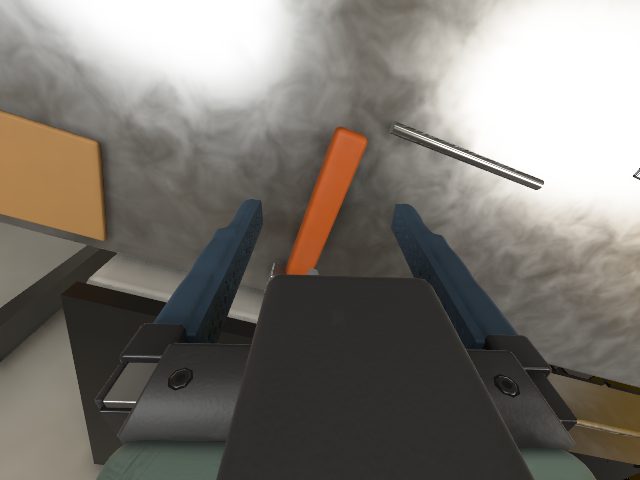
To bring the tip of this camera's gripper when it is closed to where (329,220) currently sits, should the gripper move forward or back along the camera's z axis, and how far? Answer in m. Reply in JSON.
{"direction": "forward", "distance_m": 0.226}

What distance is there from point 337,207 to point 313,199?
3.6 centimetres

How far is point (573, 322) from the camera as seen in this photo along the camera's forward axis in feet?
1.833

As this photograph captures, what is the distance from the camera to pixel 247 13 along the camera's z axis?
0.997 feet

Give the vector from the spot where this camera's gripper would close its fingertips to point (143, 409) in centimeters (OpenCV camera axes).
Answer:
(-3.8, 4.8, -11.8)

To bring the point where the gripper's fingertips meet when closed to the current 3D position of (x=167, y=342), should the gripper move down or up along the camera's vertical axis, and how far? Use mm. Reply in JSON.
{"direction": "down", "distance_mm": 43}

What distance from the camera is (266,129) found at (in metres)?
0.367

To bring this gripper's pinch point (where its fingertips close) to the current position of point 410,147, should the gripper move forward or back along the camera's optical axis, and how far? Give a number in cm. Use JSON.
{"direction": "forward", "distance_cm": 21.1}

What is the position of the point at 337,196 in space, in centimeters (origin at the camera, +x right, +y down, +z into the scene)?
(2.4, -6.0, 37.4)

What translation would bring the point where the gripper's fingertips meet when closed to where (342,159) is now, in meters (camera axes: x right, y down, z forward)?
(0.024, -0.088, 0.180)

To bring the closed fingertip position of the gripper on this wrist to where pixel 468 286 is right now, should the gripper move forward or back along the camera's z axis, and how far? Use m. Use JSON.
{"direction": "back", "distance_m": 0.070}

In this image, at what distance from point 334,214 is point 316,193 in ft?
0.134

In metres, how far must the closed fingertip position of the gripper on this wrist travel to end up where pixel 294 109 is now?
0.246

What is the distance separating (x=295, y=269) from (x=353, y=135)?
222mm

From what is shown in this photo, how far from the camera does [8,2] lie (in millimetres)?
300

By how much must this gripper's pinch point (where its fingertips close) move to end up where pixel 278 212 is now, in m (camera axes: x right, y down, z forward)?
(-0.071, -0.028, 0.264)

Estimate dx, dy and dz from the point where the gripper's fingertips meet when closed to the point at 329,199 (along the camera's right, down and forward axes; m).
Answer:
(0.008, -0.040, 0.209)

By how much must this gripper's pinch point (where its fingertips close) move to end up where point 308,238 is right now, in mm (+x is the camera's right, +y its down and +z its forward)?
(-22, 14, 242)

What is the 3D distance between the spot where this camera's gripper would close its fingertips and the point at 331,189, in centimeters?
20.8

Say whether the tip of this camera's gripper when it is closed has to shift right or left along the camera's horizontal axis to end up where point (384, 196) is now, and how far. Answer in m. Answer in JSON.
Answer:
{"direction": "right", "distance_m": 0.095}
